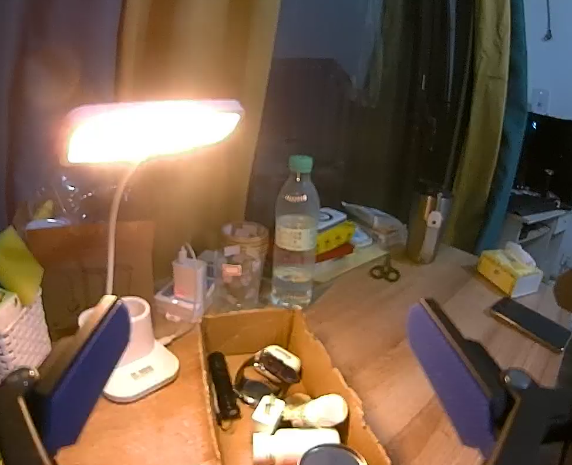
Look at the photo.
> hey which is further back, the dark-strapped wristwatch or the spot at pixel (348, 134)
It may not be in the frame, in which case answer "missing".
The spot at pixel (348, 134).
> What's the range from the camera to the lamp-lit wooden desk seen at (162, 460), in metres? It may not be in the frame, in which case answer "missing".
0.279 m.
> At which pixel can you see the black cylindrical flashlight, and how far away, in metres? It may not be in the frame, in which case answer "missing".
(222, 390), 0.356 m
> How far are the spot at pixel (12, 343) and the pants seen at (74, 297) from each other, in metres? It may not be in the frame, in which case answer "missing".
missing
